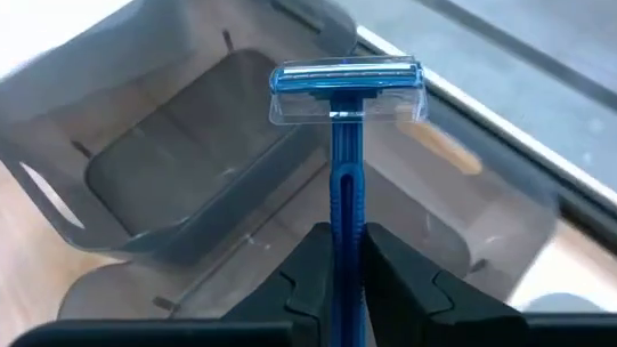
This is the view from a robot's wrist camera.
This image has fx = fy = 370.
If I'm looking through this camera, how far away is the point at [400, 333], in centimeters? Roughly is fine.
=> ~7cm
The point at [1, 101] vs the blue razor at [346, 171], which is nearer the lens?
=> the blue razor at [346, 171]
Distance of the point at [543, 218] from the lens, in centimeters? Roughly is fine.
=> ~24cm
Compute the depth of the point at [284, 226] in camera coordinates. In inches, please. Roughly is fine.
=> ~10in
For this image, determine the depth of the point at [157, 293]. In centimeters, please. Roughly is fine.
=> ~24cm
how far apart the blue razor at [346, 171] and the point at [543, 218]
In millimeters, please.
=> ~205mm
